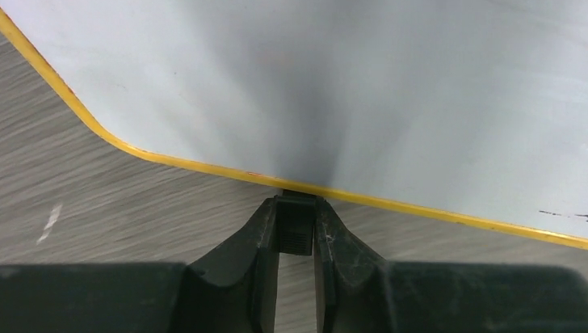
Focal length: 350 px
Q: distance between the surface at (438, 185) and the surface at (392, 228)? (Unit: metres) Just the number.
0.026
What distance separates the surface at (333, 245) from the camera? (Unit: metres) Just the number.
0.097
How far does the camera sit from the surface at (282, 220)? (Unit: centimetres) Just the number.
13.8
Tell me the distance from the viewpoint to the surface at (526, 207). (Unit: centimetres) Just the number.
13.4
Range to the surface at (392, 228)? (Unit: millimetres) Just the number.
147
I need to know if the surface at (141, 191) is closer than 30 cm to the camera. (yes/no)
yes
